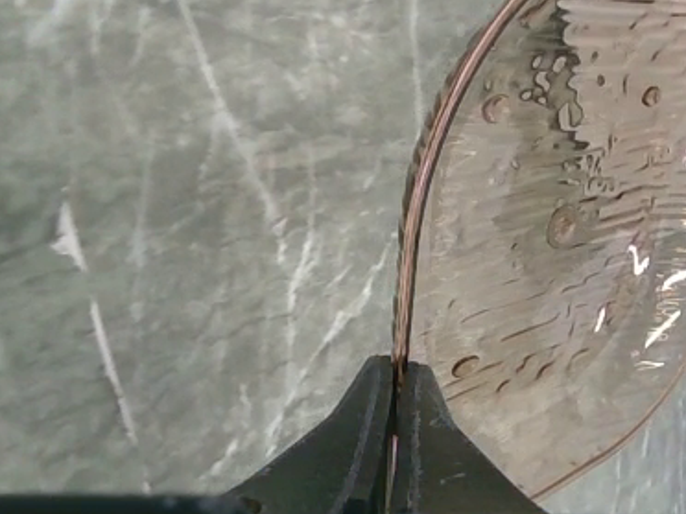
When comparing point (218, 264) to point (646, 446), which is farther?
point (646, 446)

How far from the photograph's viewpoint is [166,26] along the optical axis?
1.041 feet

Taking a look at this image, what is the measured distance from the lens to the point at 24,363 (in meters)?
0.273

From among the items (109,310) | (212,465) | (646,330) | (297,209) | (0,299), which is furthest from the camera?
(297,209)

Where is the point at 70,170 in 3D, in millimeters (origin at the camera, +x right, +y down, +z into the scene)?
(-102, -32, 288)

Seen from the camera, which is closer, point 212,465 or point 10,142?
point 10,142

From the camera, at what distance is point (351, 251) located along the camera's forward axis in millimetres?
378

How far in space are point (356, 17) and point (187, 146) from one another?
0.128 meters

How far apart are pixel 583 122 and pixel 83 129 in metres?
0.196

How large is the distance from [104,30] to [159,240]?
0.085 meters

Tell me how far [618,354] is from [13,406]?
21.0cm

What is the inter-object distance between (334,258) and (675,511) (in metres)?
0.461

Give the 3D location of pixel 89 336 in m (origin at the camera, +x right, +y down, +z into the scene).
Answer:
(-0.096, 0.031, 0.289)

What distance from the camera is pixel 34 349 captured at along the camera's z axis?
10.86 inches

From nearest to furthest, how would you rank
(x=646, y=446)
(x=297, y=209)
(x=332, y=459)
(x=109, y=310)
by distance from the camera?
(x=332, y=459), (x=109, y=310), (x=297, y=209), (x=646, y=446)

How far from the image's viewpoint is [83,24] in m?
0.295

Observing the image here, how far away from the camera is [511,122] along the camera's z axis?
6.47 inches

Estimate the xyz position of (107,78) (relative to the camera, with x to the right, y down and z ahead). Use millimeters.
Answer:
(-91, -70, 300)

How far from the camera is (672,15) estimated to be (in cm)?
17.4

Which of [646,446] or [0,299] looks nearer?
[0,299]

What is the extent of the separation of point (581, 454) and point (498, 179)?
0.088 metres

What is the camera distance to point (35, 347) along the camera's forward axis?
0.276 metres

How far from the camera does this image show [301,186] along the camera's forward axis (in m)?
0.359
